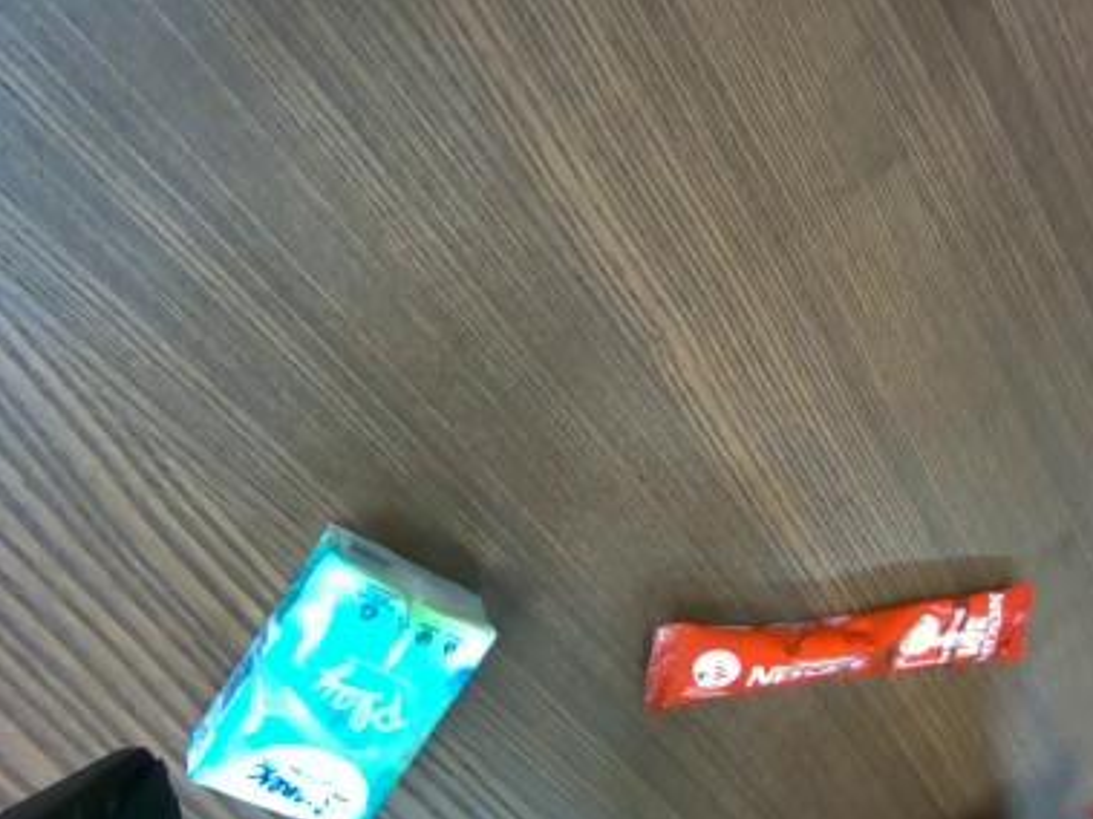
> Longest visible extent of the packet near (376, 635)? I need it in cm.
7.4 cm
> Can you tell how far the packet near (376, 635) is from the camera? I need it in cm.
24.4 cm
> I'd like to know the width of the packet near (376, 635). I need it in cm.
5.2 cm
